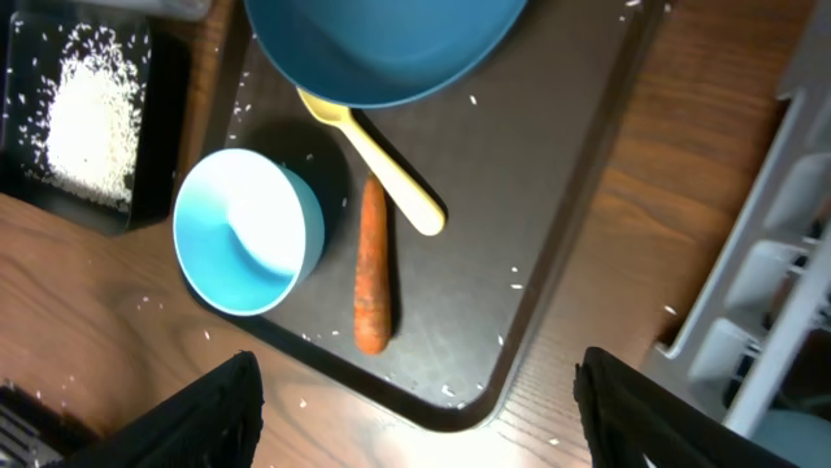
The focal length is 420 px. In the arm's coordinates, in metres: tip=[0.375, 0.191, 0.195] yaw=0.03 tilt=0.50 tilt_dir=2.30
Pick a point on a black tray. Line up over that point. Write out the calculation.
Black tray: pixel (507, 154)
Where the gripper would land: (512, 270)
Offset right in the picture ≈ -0.005 m
Offset up in the picture ≈ 0.077 m
Picture right, in the arm's axes = (cos(yaw), sin(yaw)) = (cos(0.03), sin(0.03)) = (1.000, 0.030)
Picture up, in the arm's axes = (-sin(yaw), cos(yaw)) = (-0.030, 1.000)
Move = offset right * picture right + offset up * picture up = -0.005 * (1.000, 0.030) + 0.077 * (-0.030, 1.000) = (-0.007, 0.077) m
Target = tip + move = (0.375, 0.191) + (-0.007, 0.077) = (0.368, 0.268) m
Distance to move = sqrt((-0.007)^2 + 0.077^2) = 0.077 m
Already lined up (within 0.02 m)? 0.077 >= 0.02, so no
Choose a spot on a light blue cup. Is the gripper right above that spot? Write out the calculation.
Light blue cup: pixel (247, 212)
Where the gripper would land: (512, 270)
Offset right in the picture ≈ -0.216 m
Offset up in the picture ≈ 0.036 m
Picture right, in the arm's axes = (cos(yaw), sin(yaw)) = (cos(0.03), sin(0.03)) = (1.000, 0.030)
Picture up, in the arm's axes = (-sin(yaw), cos(yaw)) = (-0.030, 1.000)
Move = offset right * picture right + offset up * picture up = -0.216 * (1.000, 0.030) + 0.036 * (-0.030, 1.000) = (-0.217, 0.030) m
Target = tip + move = (0.375, 0.191) + (-0.217, 0.030) = (0.158, 0.221) m
Distance to move = sqrt((-0.217)^2 + 0.030^2) = 0.219 m
Lined up (within 0.02 m)? 0.219 >= 0.02, so no
